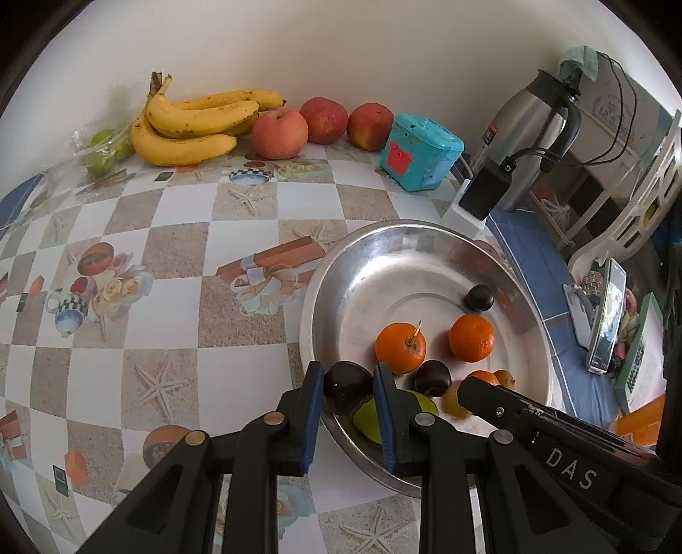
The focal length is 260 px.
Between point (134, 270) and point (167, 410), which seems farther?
point (134, 270)

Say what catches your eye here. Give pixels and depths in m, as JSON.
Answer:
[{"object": "dark plum", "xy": [346, 393], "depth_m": 0.116}]

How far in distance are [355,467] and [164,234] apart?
25.1 centimetres

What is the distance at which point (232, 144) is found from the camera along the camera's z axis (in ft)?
0.843

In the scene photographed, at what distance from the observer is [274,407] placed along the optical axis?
0.157 metres

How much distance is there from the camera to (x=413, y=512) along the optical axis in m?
0.136

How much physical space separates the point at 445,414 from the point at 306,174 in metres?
0.285

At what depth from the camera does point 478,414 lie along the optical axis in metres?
0.122

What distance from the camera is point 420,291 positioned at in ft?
0.762

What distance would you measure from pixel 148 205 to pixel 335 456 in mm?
292

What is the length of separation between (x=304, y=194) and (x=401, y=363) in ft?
0.646

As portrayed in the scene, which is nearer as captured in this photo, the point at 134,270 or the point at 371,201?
the point at 134,270

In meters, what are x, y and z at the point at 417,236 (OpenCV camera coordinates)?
(0.068, -0.059, 0.233)

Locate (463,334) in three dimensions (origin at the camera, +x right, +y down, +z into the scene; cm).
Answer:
(9.2, 2.7, 18.8)

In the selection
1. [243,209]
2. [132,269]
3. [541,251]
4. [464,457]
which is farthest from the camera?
[541,251]

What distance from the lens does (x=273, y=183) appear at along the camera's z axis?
0.850 ft

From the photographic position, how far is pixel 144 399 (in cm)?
13.3

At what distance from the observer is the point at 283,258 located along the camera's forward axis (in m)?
0.216
